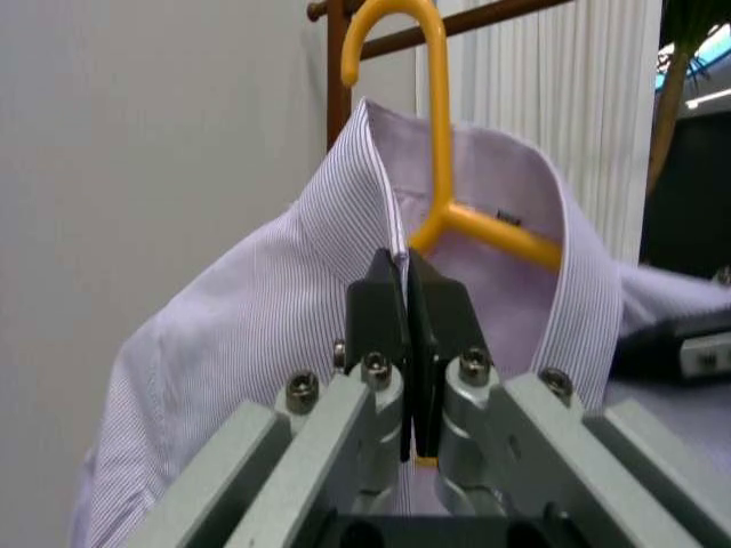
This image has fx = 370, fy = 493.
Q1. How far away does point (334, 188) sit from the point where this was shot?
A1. It's 16.0 centimeters away.

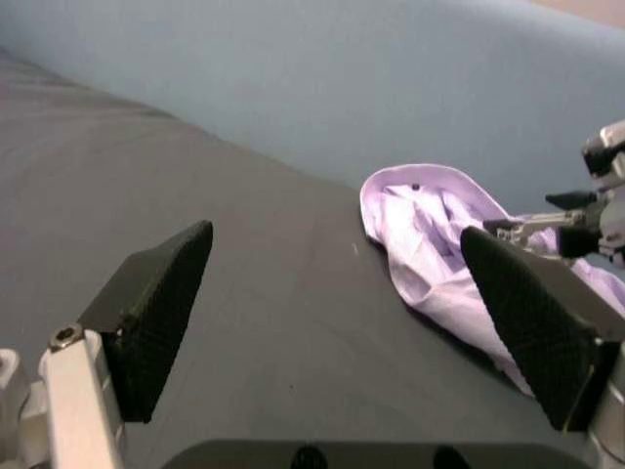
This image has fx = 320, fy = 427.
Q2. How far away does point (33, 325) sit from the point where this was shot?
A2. It's 25.0 centimeters away.

